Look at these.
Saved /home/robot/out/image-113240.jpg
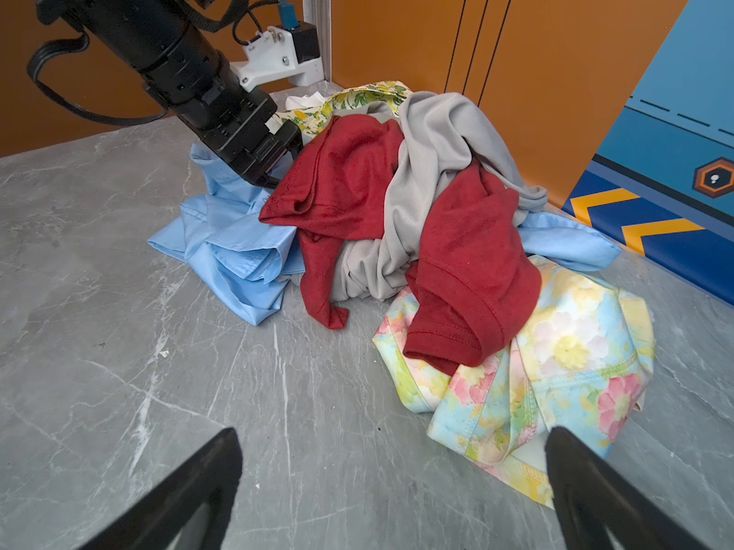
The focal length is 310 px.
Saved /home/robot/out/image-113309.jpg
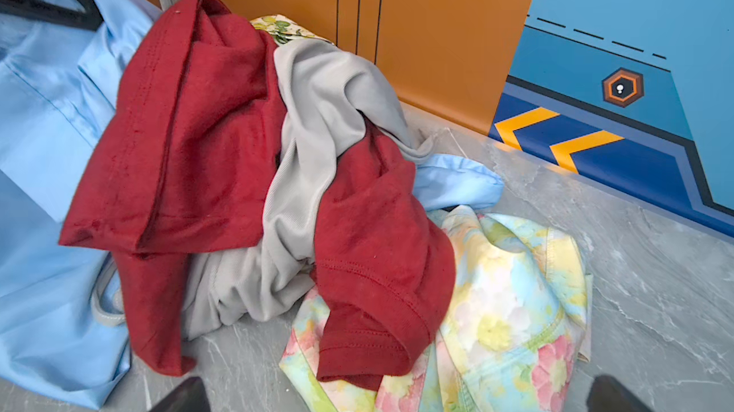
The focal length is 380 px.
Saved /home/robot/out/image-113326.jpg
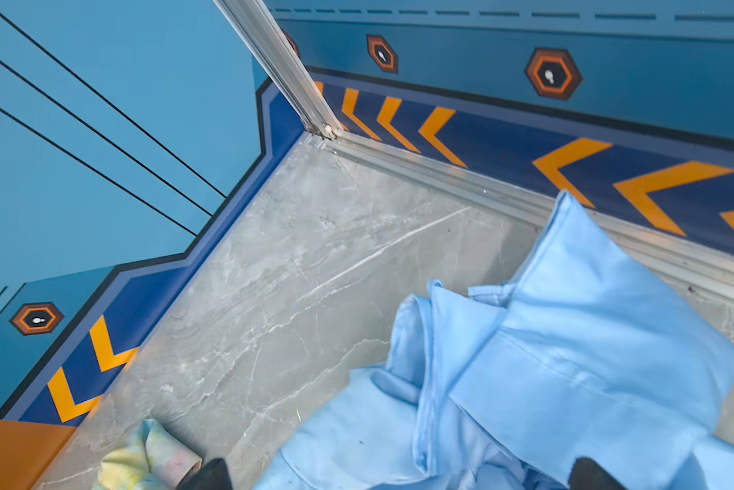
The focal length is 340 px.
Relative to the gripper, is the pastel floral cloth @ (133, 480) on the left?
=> Yes.
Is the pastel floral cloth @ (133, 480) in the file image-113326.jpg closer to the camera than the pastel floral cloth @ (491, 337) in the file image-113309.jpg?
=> No.
